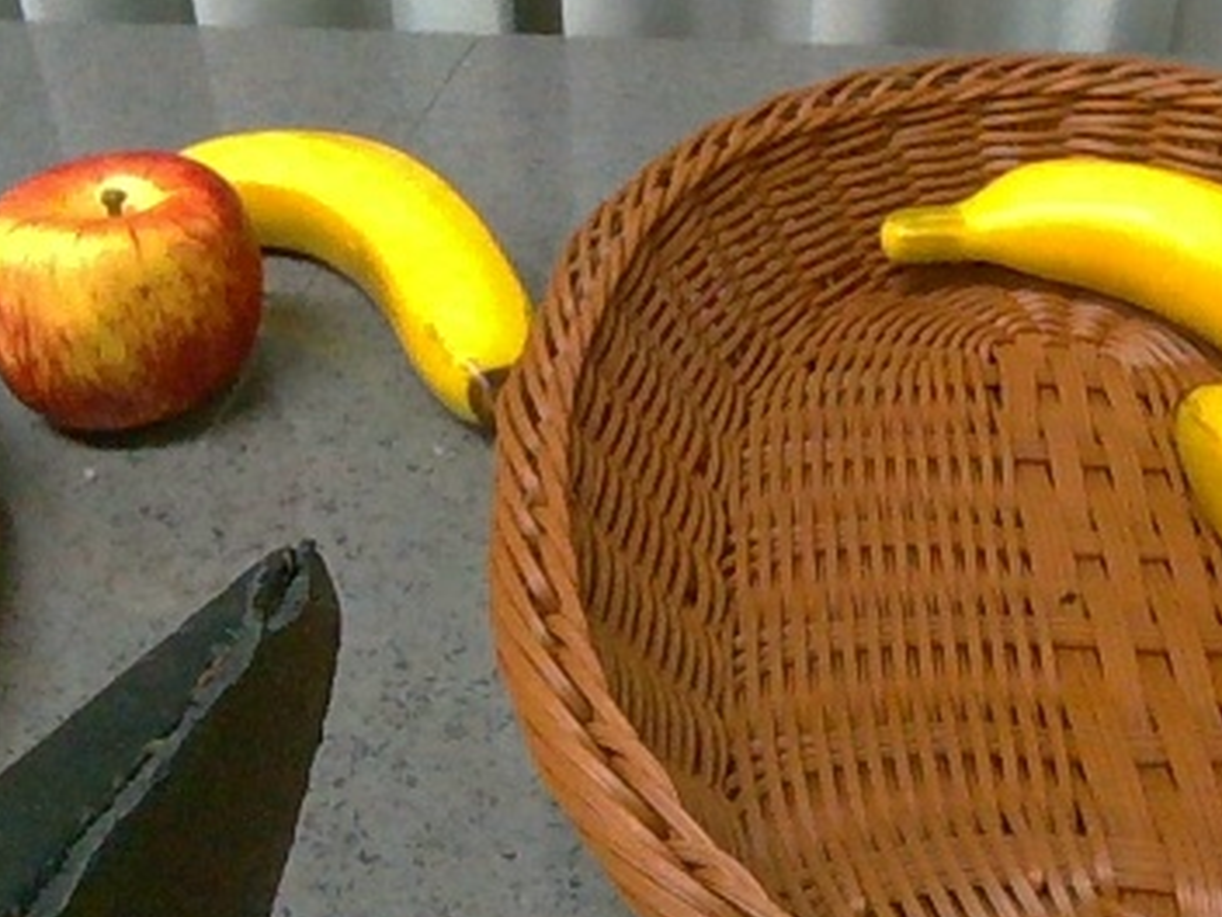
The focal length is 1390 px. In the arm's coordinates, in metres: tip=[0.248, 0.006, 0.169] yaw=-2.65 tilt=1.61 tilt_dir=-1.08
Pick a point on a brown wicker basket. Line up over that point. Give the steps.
Brown wicker basket: at (935, 734)
Spot straight below the gripper: below the picture
Gap right in the picture ≈ 0.028 m
Gap up in the picture ≈ 0.121 m
Picture right, in the arm's axes = (cos(yaw), sin(yaw)) = (cos(-2.65), sin(-2.65)) = (-0.882, -0.472)
Picture up, in the arm's axes = (-sin(yaw), cos(yaw)) = (0.472, -0.882)
Move = gap right × picture right + gap up × picture up = 0.028 × (-0.882, -0.472) + 0.121 × (0.472, -0.882) = (0.032, -0.120) m
New position = tip + move = (0.248, 0.006) + (0.032, -0.120) = (0.280, -0.114) m
Length of the move = √(0.032² + (-0.120)²) = 0.124 m
Lined up to begin with (within 0.02 m)? 0.124 ≥ 0.02, so no
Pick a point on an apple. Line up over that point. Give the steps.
Apple: at (119, 262)
Spot straight below the gripper: below the picture
Gap right in the picture ≈ -0.166 m
Gap up in the picture ≈ 0.225 m
Picture right, in the arm's axes = (cos(yaw), sin(yaw)) = (cos(-2.65), sin(-2.65)) = (-0.882, -0.472)
Picture up, in the arm's axes = (-sin(yaw), cos(yaw)) = (0.472, -0.882)
Move = gap right × picture right + gap up × picture up = -0.166 × (-0.882, -0.472) + 0.225 × (0.472, -0.882) = (0.253, -0.120) m
New position = tip + move = (0.248, 0.006) + (0.253, -0.120) = (0.501, -0.114) m
Length of the move = √(0.253² + (-0.120)²) = 0.280 m
Lined up to begin with (within 0.02 m)? 0.280 ≥ 0.02, so no
